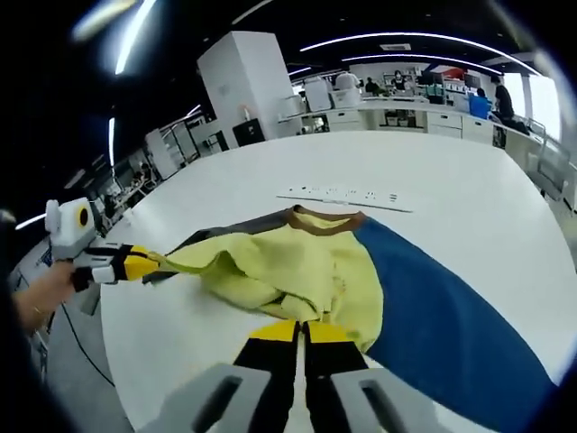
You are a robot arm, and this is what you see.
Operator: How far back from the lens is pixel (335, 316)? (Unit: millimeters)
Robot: Approximately 183 millimeters.
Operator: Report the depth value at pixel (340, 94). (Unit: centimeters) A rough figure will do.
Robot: Approximately 169 centimeters.
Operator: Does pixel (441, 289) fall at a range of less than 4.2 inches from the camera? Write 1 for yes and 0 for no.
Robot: 0
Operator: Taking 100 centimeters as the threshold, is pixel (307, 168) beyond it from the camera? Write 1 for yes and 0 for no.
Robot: 0
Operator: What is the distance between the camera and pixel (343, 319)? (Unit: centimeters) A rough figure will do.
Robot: Approximately 18 centimeters.
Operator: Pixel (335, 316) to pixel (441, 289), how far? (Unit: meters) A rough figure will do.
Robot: Approximately 0.13 meters.
